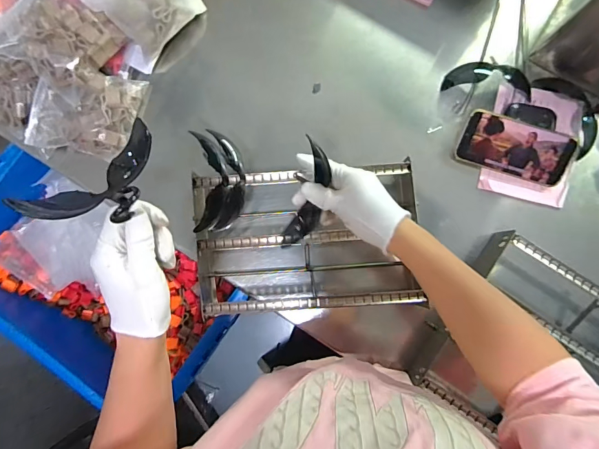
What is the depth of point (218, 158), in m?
0.517
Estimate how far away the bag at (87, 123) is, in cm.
58.9
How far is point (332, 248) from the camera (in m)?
0.521
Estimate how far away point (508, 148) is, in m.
0.562
